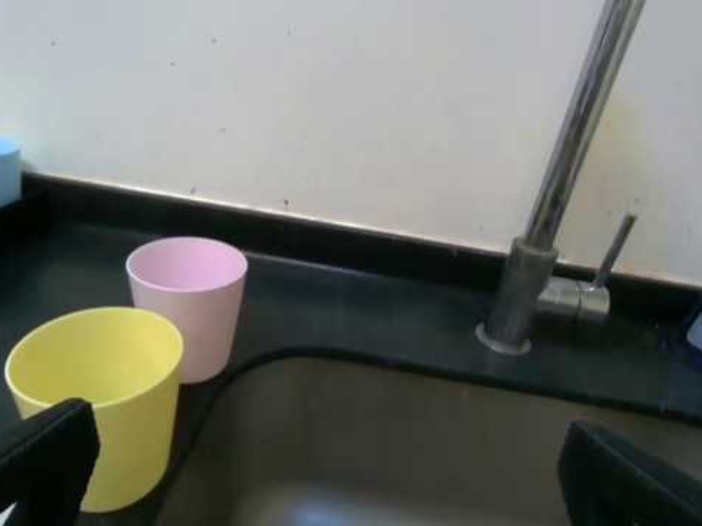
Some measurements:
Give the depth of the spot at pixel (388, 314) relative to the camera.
16.9 in.
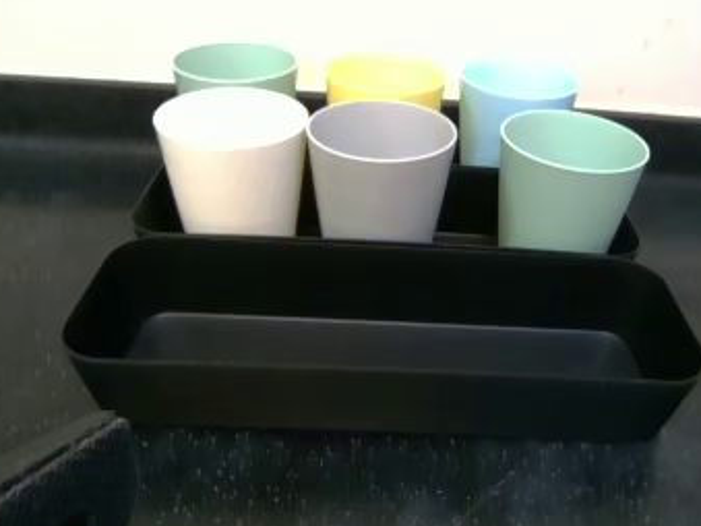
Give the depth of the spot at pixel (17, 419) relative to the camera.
11.7 in.
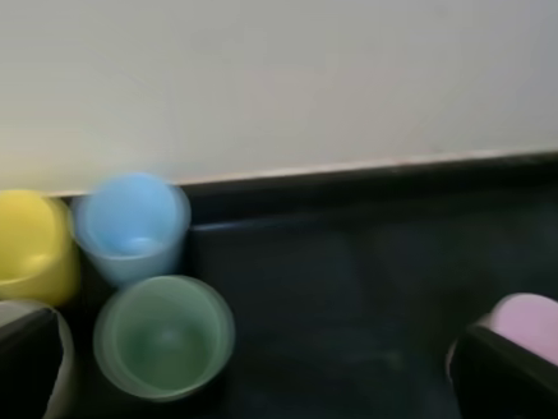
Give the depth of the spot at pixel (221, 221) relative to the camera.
15.8 in.
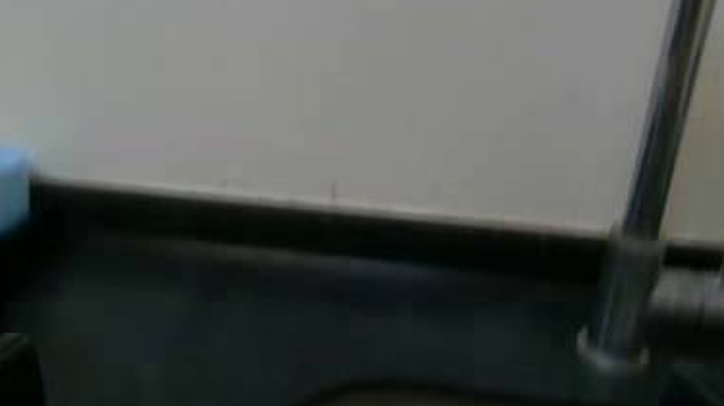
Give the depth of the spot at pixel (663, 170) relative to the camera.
15.1 in.
